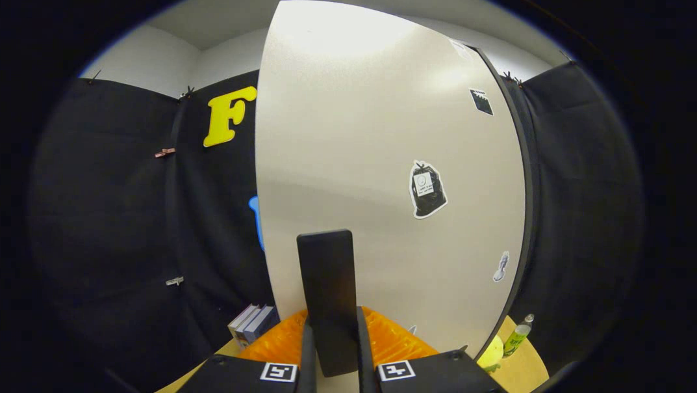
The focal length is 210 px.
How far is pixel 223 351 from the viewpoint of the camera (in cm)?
44.0

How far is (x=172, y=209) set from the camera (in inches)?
26.18

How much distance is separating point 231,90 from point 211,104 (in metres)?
0.115

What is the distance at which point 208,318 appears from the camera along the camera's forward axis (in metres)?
0.655

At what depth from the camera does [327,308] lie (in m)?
0.108

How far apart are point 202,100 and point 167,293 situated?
99.4 centimetres

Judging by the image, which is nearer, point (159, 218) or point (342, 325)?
point (342, 325)

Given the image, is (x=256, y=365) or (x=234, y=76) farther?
(x=234, y=76)

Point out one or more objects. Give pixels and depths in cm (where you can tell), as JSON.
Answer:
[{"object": "black bag-shaped sticker", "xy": [427, 189]}, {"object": "tan floor", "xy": [527, 369]}, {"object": "dark flat handle", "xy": [327, 299], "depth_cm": 10.8}, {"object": "small green bottle", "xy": [519, 335]}, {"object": "shoe cabinet door", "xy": [371, 172]}]

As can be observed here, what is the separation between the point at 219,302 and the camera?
693mm

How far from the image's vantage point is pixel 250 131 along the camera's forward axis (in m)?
0.728

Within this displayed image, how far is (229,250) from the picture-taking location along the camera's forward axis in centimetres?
70.4

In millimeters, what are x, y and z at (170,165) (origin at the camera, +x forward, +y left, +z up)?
(667, 752, 182)

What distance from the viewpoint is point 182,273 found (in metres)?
0.645

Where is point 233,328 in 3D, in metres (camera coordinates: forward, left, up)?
(0.377, 0.290, -0.372)

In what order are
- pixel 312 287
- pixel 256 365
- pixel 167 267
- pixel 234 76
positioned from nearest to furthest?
pixel 256 365, pixel 312 287, pixel 167 267, pixel 234 76

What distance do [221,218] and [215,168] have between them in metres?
0.234

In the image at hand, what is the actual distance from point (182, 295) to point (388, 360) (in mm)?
1003
